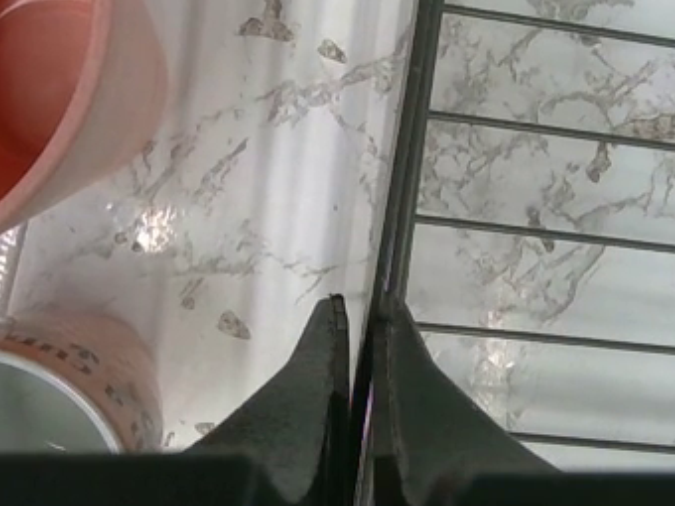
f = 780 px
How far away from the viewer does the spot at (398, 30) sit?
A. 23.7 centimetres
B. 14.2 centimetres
A.

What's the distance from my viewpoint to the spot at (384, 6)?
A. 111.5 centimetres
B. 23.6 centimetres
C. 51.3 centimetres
B.

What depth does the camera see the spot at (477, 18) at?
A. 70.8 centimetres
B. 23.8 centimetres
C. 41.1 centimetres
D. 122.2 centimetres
B.

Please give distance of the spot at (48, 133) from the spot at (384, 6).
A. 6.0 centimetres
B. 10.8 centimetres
B.

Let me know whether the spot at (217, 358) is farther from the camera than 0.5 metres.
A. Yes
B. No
B.

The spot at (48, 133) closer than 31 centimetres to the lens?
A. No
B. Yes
B.

